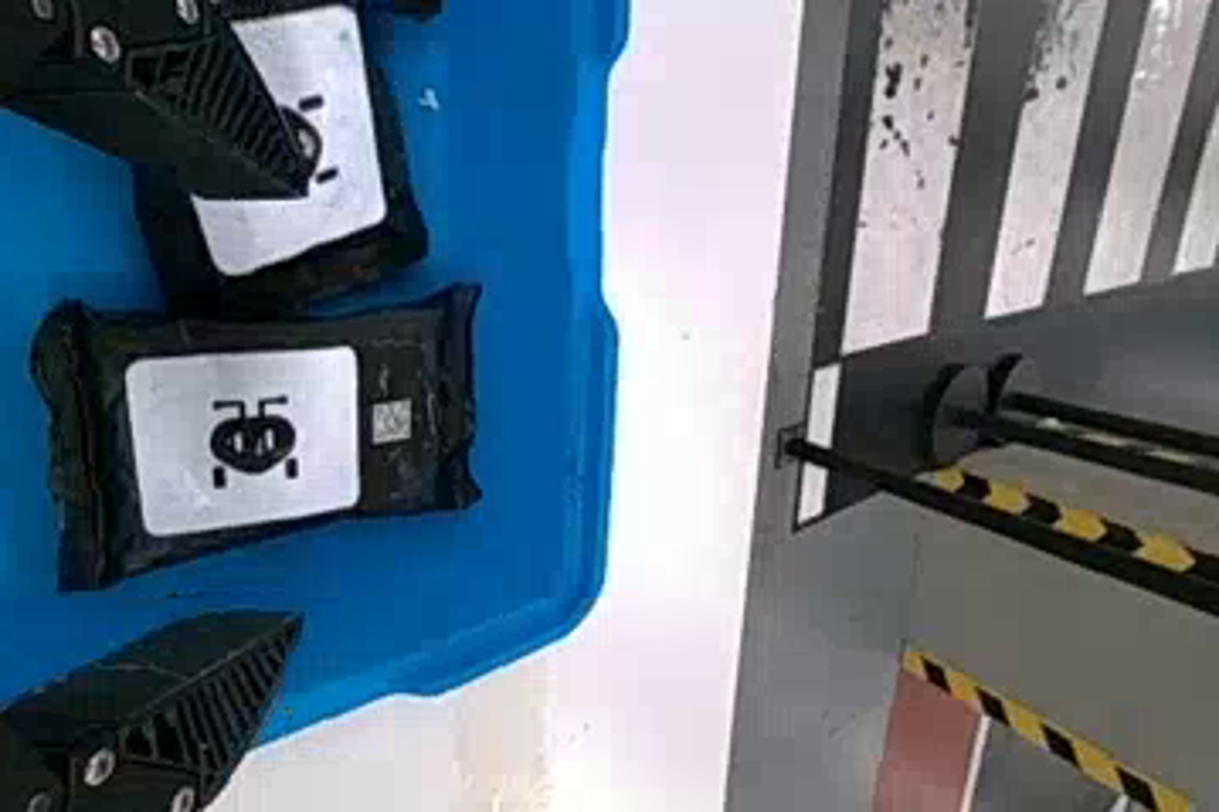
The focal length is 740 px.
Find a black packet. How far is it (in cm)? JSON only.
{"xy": [242, 433], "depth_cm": 22.1}
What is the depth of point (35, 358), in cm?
20.0
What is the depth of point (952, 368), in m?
2.17
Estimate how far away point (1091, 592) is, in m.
1.97
